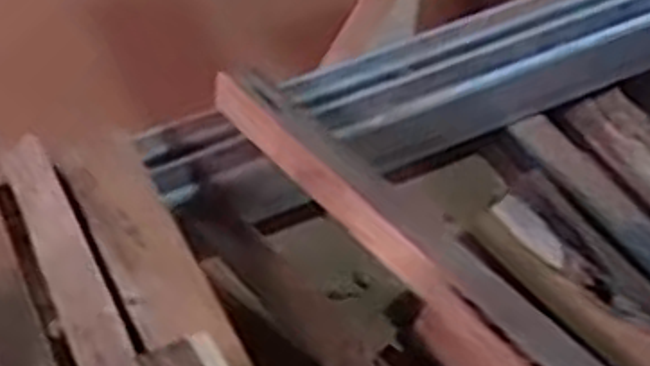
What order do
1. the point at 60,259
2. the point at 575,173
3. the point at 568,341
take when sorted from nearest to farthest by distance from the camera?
the point at 568,341, the point at 60,259, the point at 575,173

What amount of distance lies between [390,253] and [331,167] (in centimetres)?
9.0

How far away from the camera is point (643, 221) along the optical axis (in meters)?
0.827

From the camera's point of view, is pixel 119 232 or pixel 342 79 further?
pixel 342 79

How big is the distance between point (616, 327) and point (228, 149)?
14.29 inches

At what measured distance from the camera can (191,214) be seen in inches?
35.08

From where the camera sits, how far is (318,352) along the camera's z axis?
28.94 inches

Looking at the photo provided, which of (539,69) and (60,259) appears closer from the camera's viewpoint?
(60,259)

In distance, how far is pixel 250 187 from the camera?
872mm

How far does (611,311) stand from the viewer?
70.9 centimetres

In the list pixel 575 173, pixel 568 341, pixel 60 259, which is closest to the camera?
pixel 568 341

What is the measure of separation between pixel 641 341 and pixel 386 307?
0.805 ft

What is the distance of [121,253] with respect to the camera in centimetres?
77.9

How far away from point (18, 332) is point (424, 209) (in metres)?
0.336

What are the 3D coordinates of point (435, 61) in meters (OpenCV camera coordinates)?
(0.101, -0.110, 0.958)

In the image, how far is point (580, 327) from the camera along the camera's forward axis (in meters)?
0.690

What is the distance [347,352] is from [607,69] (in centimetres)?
41.1

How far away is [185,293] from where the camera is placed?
0.740 m

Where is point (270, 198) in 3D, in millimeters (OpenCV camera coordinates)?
(-43, 13, 873)

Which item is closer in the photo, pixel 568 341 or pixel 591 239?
pixel 568 341

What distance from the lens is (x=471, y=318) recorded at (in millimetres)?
694

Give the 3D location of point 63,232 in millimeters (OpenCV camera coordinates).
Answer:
(-189, 38, 812)

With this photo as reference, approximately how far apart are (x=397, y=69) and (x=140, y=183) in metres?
0.263
